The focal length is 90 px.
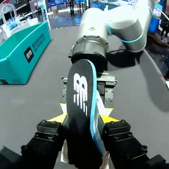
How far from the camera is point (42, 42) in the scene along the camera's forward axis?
39.6 centimetres

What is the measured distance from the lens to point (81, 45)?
0.473 feet

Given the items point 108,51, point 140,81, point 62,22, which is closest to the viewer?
point 140,81

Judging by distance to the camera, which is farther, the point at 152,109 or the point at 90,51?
the point at 152,109

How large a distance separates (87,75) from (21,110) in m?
0.276

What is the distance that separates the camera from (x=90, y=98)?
10.1 centimetres

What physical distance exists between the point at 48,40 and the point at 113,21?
0.427 metres

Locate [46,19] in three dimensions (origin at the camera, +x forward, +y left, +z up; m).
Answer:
(3.857, 2.343, 3.929)

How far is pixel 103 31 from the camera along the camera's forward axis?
8.14 inches

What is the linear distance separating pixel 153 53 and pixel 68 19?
14.088ft

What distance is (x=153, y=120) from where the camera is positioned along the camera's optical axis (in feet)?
0.627

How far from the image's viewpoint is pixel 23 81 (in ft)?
0.937

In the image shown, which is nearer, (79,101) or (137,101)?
(79,101)

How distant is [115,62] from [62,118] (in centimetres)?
31.6

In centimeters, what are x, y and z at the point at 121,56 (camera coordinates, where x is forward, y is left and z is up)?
(36.4, -17.2, 12.9)

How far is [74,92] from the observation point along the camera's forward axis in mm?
120

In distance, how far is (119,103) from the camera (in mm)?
241
